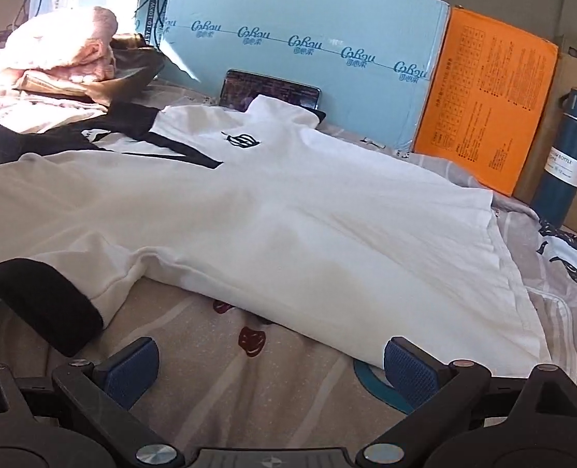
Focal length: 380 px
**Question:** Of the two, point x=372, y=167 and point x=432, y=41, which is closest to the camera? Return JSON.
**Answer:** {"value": "point x=372, y=167"}

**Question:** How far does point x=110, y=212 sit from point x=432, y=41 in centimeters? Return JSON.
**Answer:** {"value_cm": 55}

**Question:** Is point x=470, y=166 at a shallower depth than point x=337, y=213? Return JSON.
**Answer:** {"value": false}

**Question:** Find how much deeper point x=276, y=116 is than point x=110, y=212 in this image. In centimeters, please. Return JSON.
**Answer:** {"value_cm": 27}

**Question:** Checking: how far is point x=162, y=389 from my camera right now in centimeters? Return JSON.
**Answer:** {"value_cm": 14}

